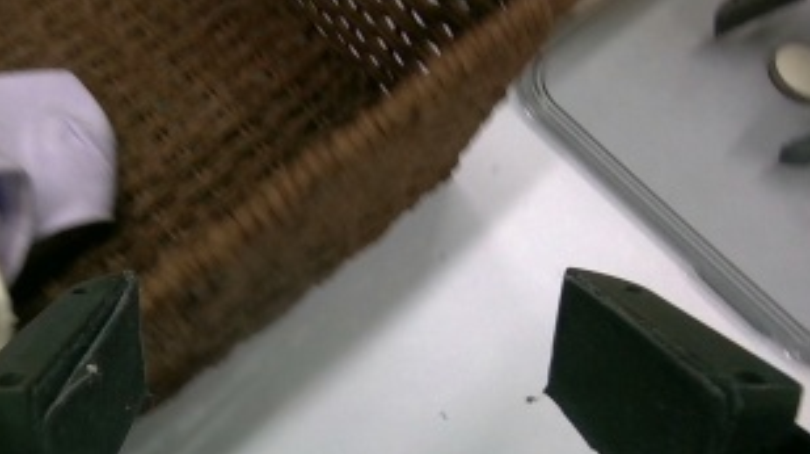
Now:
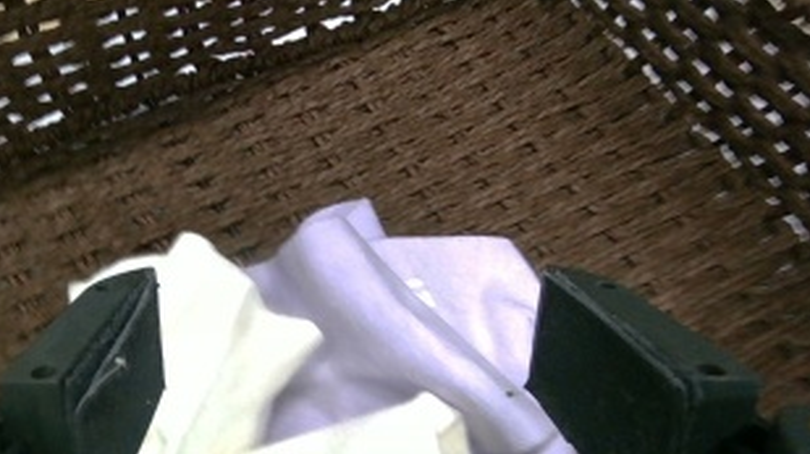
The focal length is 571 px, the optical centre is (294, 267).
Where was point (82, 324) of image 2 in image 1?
on the gripper
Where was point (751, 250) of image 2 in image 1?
[295, 60]
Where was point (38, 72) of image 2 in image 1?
out of view
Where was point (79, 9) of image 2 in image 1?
out of view
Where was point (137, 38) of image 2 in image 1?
out of view
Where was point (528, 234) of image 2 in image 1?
[102, 72]
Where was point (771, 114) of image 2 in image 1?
out of view
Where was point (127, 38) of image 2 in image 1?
out of view
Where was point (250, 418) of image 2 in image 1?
out of view
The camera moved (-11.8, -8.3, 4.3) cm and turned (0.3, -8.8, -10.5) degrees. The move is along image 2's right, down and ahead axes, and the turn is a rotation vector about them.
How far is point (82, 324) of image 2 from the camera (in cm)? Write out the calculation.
In image 1: it moves with the camera, so can't triangulate
Estimated depth ≈ 8.0 cm
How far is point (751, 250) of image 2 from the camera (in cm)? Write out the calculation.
In image 1: (295, 60)
Lens distortion: small
Without the rotation = (295, 60) rotated by (-0.3, 8.8, 10.5) degrees = (421, 72)
Disparity in x = 421 − 751 = -330 px
Pixels from centre = 421 − 294 = 127 px
Depth = (focal length × move right − pixels from centre × move ahead) / disparity = (571 × (-11.8) − 127 × 4.3) / (-330) = (-6737.8 − 546.1) / (-330) = -7283.9 / (-330) = 22.1 cm
